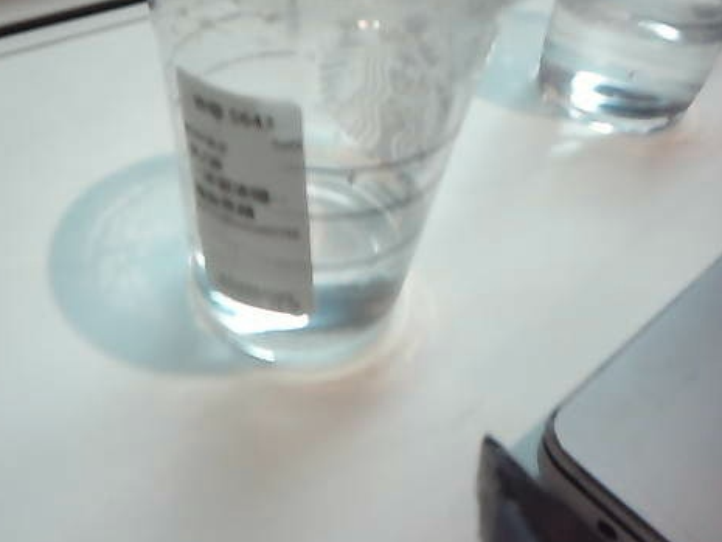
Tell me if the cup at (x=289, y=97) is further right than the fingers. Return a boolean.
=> True
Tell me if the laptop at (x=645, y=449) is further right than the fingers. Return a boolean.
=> True
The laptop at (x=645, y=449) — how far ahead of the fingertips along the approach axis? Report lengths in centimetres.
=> Approximately 5.5 centimetres.
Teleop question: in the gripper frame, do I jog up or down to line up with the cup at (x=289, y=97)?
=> Up.
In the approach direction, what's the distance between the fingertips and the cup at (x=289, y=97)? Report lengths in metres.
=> Approximately 0.070 metres.
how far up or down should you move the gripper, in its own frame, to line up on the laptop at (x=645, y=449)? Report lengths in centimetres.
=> 6.0 centimetres down.
